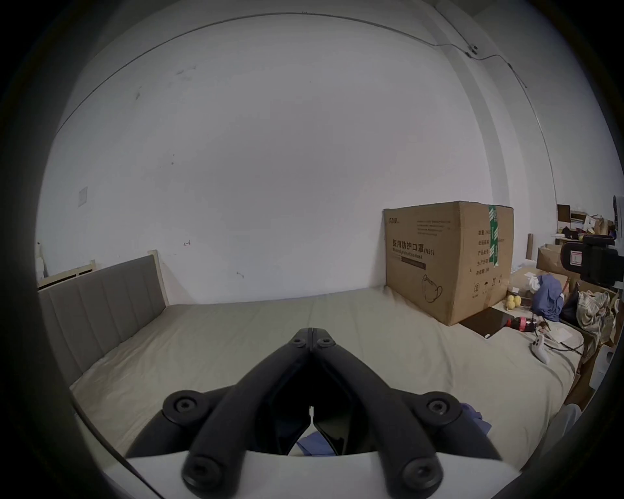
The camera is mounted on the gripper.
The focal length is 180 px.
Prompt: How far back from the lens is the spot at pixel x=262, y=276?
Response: approx. 108.0 cm

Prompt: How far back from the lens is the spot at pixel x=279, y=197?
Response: approx. 103.1 cm

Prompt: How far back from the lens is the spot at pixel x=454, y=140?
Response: approx. 111.1 cm

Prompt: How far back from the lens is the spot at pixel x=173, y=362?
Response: approx. 46.2 cm

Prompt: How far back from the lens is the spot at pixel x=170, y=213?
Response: approx. 94.7 cm

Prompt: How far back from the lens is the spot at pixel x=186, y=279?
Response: approx. 101.6 cm

